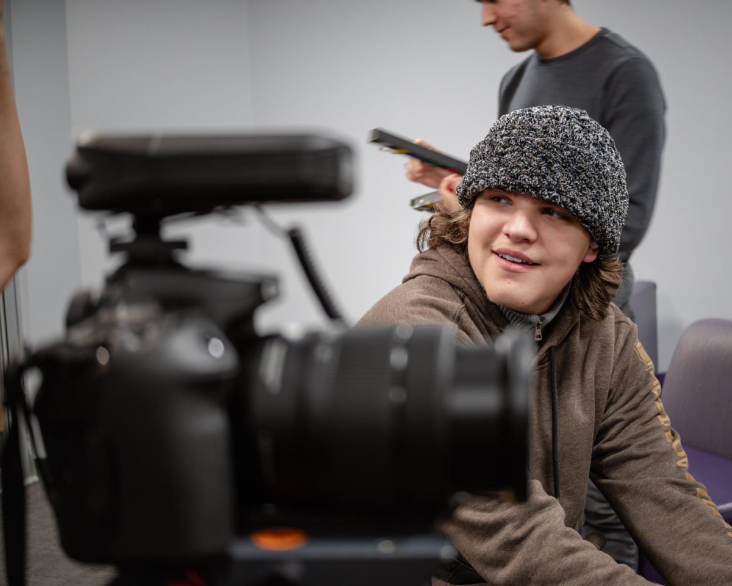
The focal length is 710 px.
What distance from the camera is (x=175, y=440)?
415mm

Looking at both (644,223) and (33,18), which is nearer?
(644,223)

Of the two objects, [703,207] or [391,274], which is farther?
[391,274]

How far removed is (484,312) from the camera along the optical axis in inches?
38.9

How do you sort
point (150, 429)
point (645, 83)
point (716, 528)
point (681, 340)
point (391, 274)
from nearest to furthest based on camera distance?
point (150, 429) < point (716, 528) < point (645, 83) < point (681, 340) < point (391, 274)

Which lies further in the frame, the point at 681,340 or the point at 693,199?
the point at 693,199

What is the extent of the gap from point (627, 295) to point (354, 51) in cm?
206

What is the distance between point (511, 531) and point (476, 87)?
2301 mm

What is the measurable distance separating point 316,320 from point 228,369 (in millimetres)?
3094

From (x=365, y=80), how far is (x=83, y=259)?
1.40 m

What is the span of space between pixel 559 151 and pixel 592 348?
30 cm

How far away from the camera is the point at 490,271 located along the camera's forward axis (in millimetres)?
960

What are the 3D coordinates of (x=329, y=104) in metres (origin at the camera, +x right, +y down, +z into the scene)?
(-0.16, -0.86, 3.22)

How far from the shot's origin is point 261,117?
3.46 meters

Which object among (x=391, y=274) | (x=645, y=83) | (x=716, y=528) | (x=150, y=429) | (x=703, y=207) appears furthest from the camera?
(x=391, y=274)

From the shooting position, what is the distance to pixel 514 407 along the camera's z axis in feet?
1.49

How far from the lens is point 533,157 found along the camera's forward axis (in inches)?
35.7

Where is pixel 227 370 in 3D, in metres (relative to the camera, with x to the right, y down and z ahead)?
(-0.08, 0.05, 0.43)

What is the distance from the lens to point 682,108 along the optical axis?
2.41 metres

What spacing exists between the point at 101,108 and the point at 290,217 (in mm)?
1335

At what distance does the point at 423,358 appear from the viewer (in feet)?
1.53

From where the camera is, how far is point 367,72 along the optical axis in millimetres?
3090

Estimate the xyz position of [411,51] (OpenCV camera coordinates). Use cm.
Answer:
(19, -100, 296)
